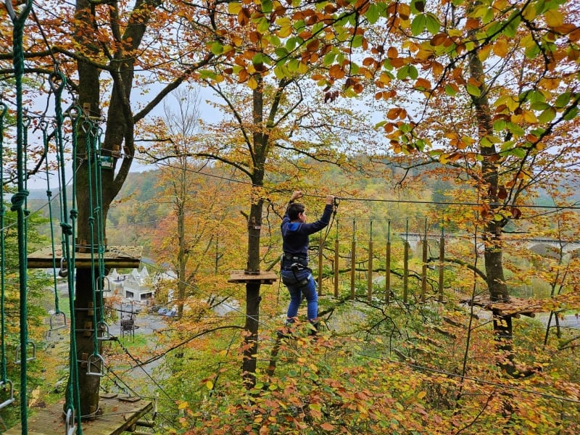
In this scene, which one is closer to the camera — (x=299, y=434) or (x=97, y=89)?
(x=299, y=434)

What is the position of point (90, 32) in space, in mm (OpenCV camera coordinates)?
(-1792, -1662, 2820)

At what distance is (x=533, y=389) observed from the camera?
3.90 metres

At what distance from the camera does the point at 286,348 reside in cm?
281

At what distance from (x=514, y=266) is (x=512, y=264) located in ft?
0.76

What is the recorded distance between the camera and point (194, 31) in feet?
12.2

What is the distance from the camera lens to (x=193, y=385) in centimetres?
671

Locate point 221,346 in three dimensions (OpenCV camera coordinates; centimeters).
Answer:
(-158, 297, 725)

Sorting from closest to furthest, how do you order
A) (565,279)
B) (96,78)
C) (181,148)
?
(96,78), (565,279), (181,148)

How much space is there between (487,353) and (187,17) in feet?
19.9

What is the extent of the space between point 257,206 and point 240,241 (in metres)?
3.30

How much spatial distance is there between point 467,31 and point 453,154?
64 cm

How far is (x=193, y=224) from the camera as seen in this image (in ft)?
30.1

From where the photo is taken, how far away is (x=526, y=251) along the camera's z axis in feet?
15.3

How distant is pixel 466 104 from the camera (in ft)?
17.2

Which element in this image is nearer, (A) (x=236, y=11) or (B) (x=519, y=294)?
(A) (x=236, y=11)

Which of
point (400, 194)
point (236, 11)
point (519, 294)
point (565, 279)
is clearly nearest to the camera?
point (236, 11)

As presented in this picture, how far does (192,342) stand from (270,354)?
312cm

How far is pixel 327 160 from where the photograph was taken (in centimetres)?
611

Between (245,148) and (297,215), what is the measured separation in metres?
3.01

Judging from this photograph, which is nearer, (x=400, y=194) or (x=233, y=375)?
(x=233, y=375)

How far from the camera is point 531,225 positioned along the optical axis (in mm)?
5031

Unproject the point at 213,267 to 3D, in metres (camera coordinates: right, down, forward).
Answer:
(-2.26, 1.47, 9.28)
